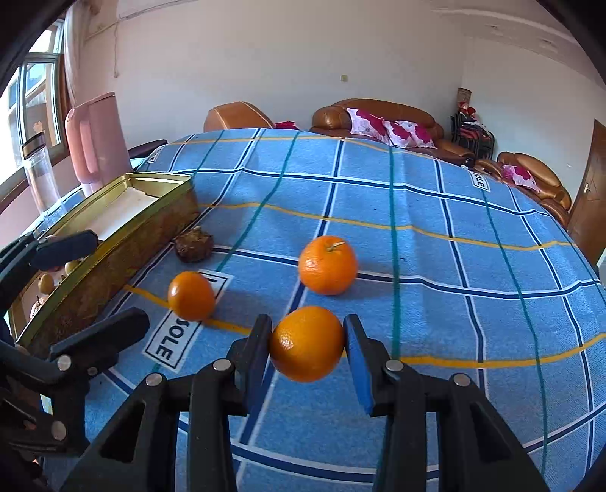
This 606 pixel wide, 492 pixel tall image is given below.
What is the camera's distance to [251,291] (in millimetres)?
183

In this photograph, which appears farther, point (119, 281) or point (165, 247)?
point (165, 247)

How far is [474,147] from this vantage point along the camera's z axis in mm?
2505

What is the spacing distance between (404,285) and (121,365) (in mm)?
240

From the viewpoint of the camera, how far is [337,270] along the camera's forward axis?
16.4cm

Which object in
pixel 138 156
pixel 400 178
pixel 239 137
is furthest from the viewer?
pixel 138 156

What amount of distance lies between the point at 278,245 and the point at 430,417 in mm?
194

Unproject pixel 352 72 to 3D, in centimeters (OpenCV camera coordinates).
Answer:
(56.3, -226.6, 206.9)

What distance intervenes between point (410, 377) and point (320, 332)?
45 millimetres

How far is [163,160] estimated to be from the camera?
14.57 inches

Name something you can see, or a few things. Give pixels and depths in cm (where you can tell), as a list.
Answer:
- pink jug [99,136]
- tin [114,257]: 16.3 cm
- clear jar [38,170]

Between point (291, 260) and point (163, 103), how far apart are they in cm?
251.3

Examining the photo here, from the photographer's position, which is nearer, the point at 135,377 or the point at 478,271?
the point at 135,377

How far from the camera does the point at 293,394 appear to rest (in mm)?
123

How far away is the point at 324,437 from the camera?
0.334ft

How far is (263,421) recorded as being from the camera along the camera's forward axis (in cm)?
10.8

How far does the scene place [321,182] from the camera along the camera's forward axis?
0.304 m

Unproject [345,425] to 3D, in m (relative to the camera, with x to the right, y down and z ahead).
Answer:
(0.022, 0.094, 0.107)
